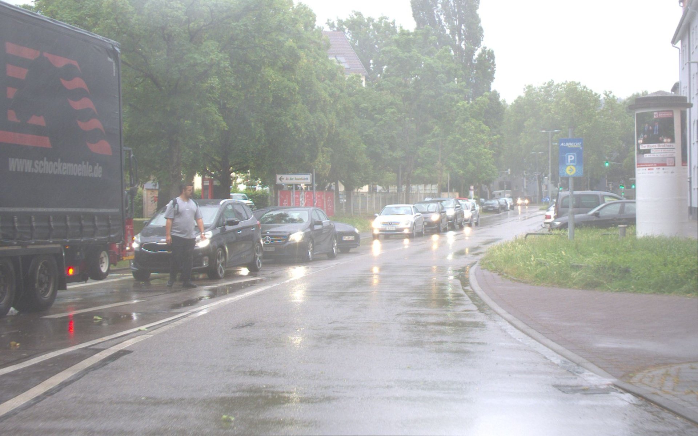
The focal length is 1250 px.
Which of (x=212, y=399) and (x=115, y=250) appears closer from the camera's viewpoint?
(x=212, y=399)

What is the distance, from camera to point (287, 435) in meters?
7.90

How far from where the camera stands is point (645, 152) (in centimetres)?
977

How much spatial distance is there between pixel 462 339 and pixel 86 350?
4.37 meters

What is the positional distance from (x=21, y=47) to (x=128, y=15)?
49.2 ft

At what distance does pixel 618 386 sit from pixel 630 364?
47.7 inches

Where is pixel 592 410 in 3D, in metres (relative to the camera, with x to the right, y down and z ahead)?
(1.88, 1.49, 9.53)

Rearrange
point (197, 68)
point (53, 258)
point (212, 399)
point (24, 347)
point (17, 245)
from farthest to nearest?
point (197, 68) → point (53, 258) → point (17, 245) → point (24, 347) → point (212, 399)

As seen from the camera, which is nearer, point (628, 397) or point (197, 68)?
point (628, 397)

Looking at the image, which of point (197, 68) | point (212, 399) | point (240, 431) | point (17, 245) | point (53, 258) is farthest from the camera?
point (197, 68)

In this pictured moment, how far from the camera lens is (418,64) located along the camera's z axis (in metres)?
71.1

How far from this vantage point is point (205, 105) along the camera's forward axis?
34.7 m

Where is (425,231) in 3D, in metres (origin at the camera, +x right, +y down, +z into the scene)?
(3.24, 0.75, 51.09)

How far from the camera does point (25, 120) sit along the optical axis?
1631 centimetres

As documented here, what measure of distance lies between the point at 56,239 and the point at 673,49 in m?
10.2

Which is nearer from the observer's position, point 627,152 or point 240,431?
point 240,431

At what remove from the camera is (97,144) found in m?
18.6

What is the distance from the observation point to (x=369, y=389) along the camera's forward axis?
33.1ft

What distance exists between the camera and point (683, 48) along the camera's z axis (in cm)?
961

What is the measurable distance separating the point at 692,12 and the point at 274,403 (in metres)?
4.34

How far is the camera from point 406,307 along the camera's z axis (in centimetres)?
1783

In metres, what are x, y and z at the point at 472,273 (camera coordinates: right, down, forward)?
(2.70, 1.26, 26.66)

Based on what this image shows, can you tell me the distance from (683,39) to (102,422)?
521cm
